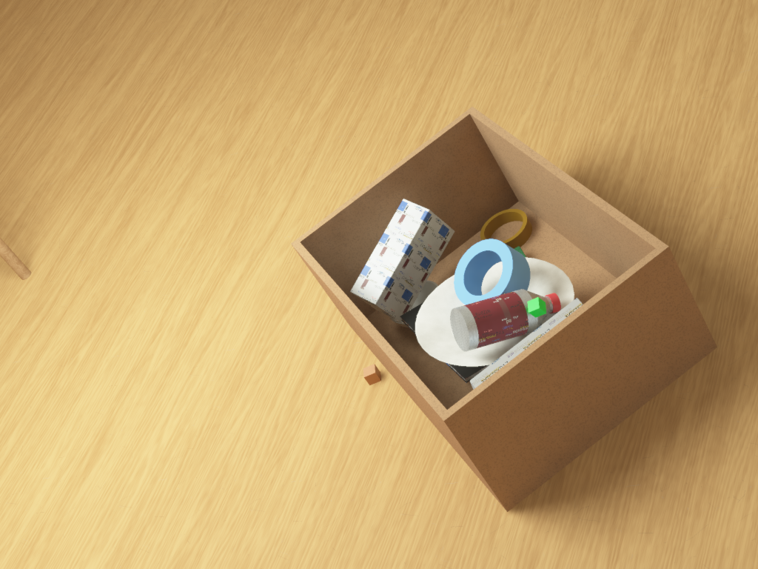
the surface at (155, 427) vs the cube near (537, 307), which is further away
the surface at (155, 427)
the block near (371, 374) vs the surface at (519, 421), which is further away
the block near (371, 374)
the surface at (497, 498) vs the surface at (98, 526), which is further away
the surface at (98, 526)
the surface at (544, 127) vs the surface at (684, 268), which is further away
the surface at (544, 127)
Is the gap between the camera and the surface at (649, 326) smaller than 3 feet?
no
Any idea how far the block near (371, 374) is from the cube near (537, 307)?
1.4 feet
